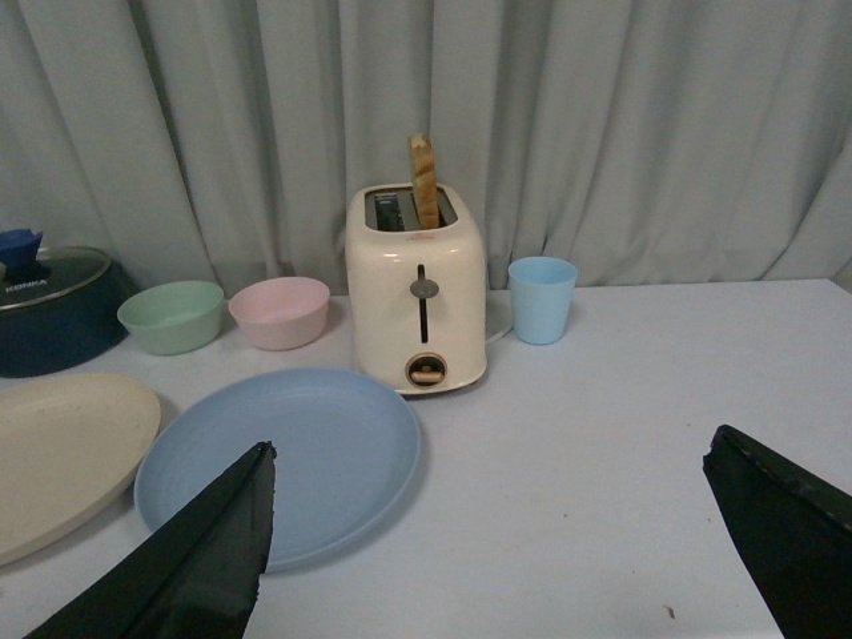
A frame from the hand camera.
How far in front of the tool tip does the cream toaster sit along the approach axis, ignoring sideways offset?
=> 34.7 cm
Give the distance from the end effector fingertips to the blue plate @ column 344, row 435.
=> 40.5 cm
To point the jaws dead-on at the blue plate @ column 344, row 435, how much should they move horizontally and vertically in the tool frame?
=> 8.5 cm left and 26.3 cm down
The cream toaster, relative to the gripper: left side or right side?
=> Left
